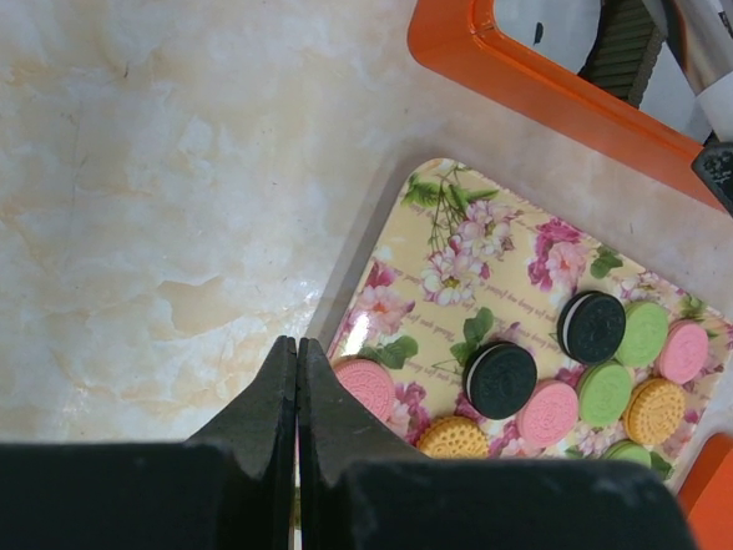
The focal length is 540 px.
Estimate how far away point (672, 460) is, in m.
0.39
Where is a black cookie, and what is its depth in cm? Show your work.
Position in the image: (500, 376)
Opposite edges: (473, 405), (526, 352)
Size in the image = sqrt((526 - 473)^2 + (405 - 352)^2) = 75 px
Actual size ≈ 4.5 cm
Distance = focal length * actual size / size in the image = 540 * 4.5 / 75 = 32.4 cm
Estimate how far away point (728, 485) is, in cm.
43.4
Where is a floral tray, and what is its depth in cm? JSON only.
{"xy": [481, 263], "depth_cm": 30.9}
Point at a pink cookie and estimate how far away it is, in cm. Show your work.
Position in the image: (547, 415)
Opposite edges: (528, 443), (570, 387)
Size in the image = sqrt((570 - 528)^2 + (443 - 387)^2) = 70 px
Actual size ≈ 4.4 cm
Distance = focal length * actual size / size in the image = 540 * 4.4 / 70 = 33.9 cm
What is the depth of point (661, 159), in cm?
29.6
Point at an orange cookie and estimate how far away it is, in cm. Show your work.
Position in the image: (653, 413)
Opposite edges: (642, 443), (667, 380)
Size in the image = sqrt((667 - 642)^2 + (443 - 380)^2) = 68 px
Actual size ≈ 4.7 cm
Distance = focal length * actual size / size in the image = 540 * 4.7 / 68 = 37.3 cm
